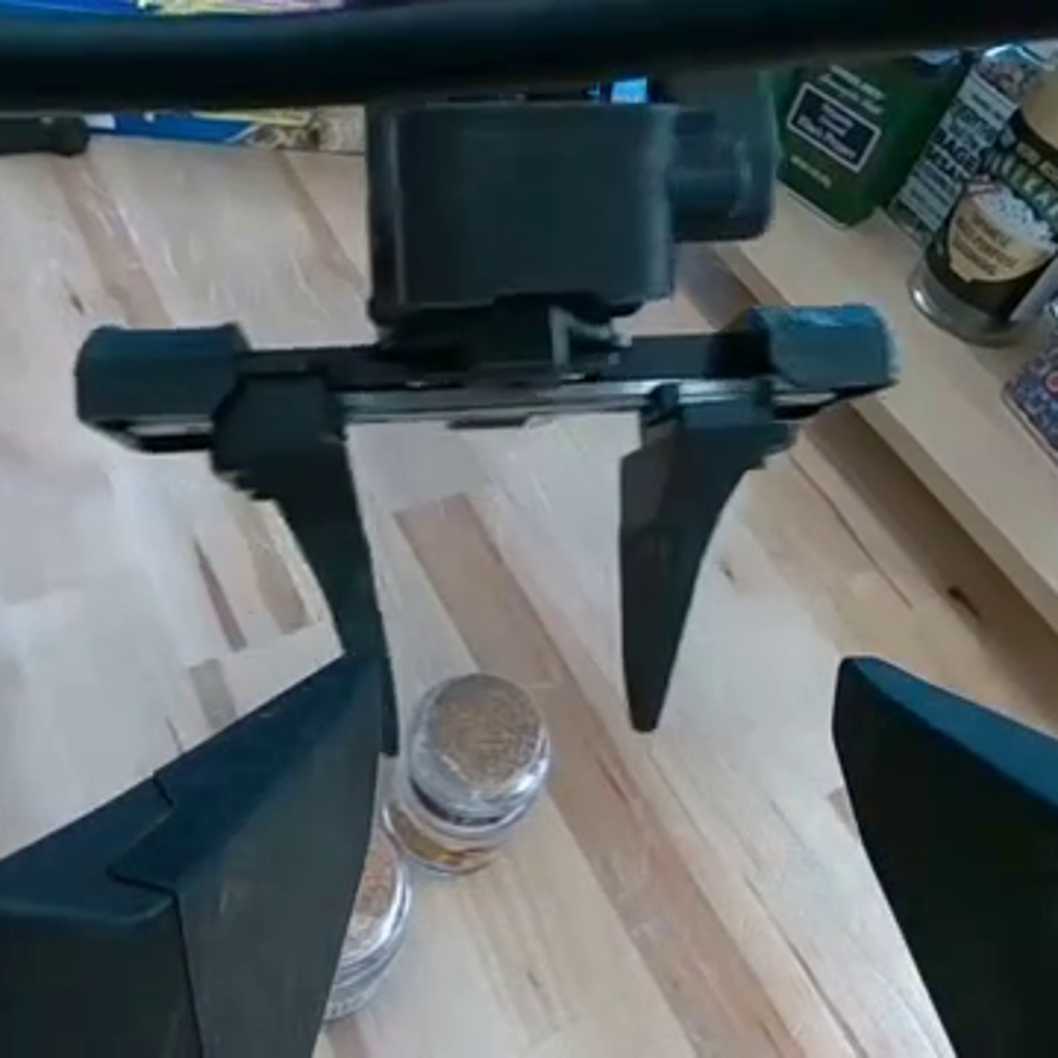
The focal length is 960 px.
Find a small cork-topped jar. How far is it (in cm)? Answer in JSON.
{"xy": [477, 753], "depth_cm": 24.3}
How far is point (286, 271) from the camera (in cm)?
42.1
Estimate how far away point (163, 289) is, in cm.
39.8
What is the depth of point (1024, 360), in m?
0.419
